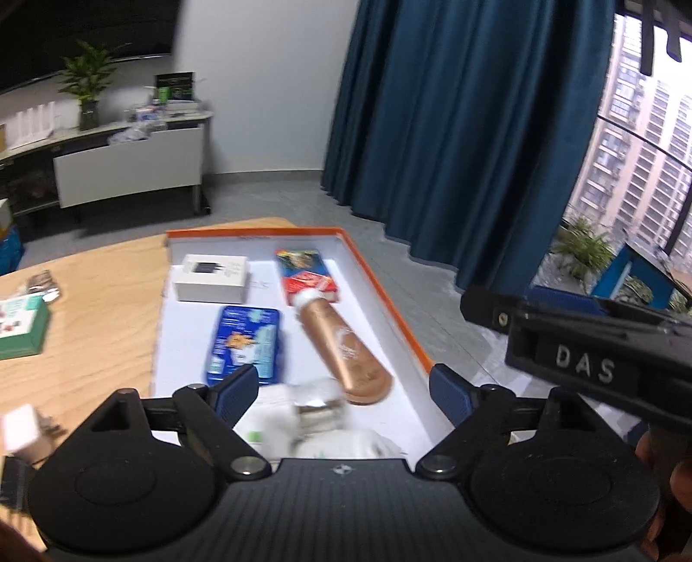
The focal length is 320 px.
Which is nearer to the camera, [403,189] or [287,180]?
[403,189]

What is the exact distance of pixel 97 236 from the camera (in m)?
1.052

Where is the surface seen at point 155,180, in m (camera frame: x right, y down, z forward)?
(-0.726, -0.444, 1.029)

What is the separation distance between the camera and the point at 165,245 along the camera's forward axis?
0.350 m

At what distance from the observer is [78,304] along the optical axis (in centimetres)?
28.2

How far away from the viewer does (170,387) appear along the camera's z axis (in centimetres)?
23.7

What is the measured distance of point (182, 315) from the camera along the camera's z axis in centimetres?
30.6

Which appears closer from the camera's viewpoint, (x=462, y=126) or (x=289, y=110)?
(x=462, y=126)

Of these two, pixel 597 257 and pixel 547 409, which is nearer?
pixel 547 409

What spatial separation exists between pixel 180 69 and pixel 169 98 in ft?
0.576

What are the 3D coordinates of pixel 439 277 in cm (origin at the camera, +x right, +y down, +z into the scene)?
(37.7, -7.4, 124.6)

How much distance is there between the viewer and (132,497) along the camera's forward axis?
0.136 ft

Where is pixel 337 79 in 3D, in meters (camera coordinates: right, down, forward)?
(-0.039, -1.202, 1.500)

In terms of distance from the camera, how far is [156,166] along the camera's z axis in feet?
3.281

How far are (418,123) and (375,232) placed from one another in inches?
21.23

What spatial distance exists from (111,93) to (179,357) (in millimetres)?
1578

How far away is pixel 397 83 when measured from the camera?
3.827 ft

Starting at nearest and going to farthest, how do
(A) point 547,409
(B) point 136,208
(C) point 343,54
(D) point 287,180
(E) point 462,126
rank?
(A) point 547,409
(E) point 462,126
(B) point 136,208
(C) point 343,54
(D) point 287,180

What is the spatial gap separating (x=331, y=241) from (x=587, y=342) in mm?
369

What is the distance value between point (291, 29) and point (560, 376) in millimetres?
1807

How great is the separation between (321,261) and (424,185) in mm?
988

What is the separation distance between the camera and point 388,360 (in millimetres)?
312

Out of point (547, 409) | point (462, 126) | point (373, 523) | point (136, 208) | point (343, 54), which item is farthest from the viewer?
point (343, 54)
